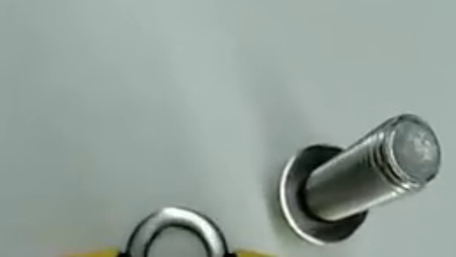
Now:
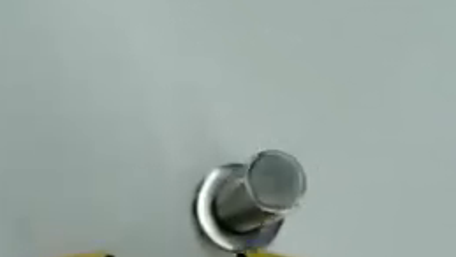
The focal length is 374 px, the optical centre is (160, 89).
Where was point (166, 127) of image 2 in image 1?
[247, 107]
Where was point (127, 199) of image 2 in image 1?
[200, 186]
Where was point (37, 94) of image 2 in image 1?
[99, 57]
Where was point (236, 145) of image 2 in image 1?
[322, 134]
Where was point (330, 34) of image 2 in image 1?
[410, 28]
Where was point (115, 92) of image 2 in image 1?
[190, 63]
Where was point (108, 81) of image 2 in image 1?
[182, 51]
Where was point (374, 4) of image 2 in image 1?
[448, 5]
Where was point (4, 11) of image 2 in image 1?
out of view
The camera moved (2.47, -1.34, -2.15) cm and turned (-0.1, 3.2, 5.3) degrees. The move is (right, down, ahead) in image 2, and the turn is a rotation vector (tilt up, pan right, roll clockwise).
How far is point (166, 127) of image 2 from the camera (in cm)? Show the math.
Same point in image 1: (247, 107)
Lens distortion: small
With the camera's turn undone = (247, 107) rotated by (0.1, -3.2, -5.3) degrees = (227, 99)
Parallax in x = 227 − 166 = 61 px
Pixels from centre = 227 − 160 = 67 px
Depth = (focal length × move right − pixels from centre × move ahead) ÷ parallax = (374 × 2.47 − 67 × (-2.15)) ÷ 61 = (923.78 − (-144.05)) ÷ 61 = 1067.83 ÷ 61 = 17.5 cm
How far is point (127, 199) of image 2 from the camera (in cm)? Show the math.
Same point in image 1: (200, 186)
Lens distortion: small
With the camera's turn undone = (200, 186) rotated by (0.1, -3.2, -5.3) degrees = (188, 182)
Parallax in x = 188 − 127 = 61 px
Pixels from centre = 188 − 160 = 28 px
Depth = (focal length × move right − pixels from centre × move ahead) ÷ parallax = (374 × 2.47 − 28 × (-2.15)) ÷ 61 = (923.78 − (-60.2)) ÷ 61 = 983.98 ÷ 61 = 16.1 cm
